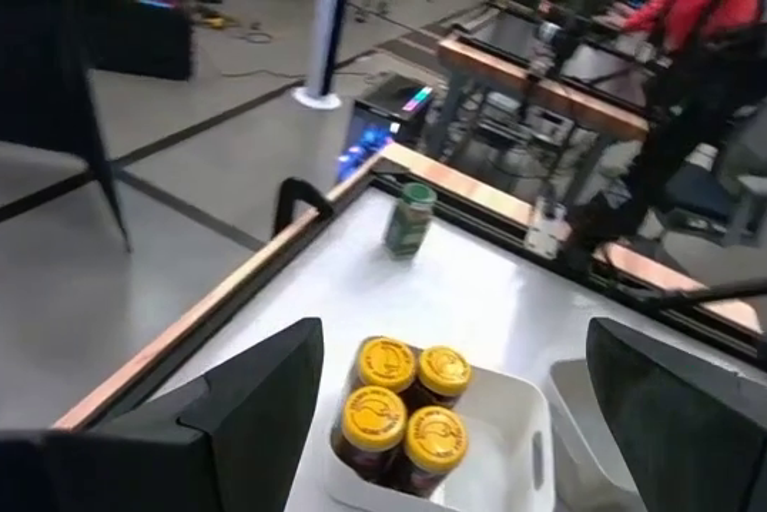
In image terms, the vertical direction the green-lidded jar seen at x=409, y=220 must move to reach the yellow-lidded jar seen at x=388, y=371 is down.
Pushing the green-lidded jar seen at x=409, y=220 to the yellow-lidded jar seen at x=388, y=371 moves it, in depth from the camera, closer
